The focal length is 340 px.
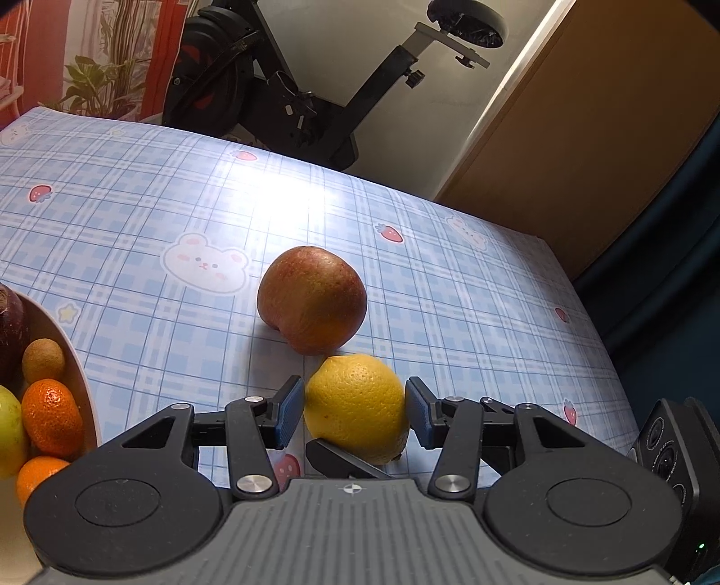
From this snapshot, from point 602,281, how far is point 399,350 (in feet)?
1.868

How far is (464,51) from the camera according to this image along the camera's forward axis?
62.7cm

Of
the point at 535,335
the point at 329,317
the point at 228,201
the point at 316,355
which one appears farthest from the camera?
the point at 535,335

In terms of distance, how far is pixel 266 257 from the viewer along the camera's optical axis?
0.811 ft

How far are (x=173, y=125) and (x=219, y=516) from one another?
1302mm

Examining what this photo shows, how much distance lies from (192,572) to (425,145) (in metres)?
1.266

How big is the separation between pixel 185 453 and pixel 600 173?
26.25 inches

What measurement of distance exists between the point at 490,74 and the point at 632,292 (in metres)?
0.826

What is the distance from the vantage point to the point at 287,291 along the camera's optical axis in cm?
18.2

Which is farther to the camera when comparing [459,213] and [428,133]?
[428,133]

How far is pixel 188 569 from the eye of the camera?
35 mm

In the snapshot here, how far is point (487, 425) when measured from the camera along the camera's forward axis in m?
0.091

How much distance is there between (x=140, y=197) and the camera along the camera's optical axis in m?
0.230

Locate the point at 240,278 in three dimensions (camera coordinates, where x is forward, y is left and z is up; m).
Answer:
(0.226, 0.080, 0.018)

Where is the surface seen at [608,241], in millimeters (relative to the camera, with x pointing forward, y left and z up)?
(521, -503, 125)

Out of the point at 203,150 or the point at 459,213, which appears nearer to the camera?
the point at 203,150

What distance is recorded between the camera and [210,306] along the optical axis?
0.203 m

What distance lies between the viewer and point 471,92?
0.922 meters

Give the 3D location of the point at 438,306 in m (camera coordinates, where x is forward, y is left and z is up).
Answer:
(0.296, -0.074, -0.002)

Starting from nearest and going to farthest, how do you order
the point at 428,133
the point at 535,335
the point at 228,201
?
1. the point at 228,201
2. the point at 535,335
3. the point at 428,133

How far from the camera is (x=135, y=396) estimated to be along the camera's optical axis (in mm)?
148

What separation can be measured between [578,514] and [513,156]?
585 mm

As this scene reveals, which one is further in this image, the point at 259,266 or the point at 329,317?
the point at 259,266
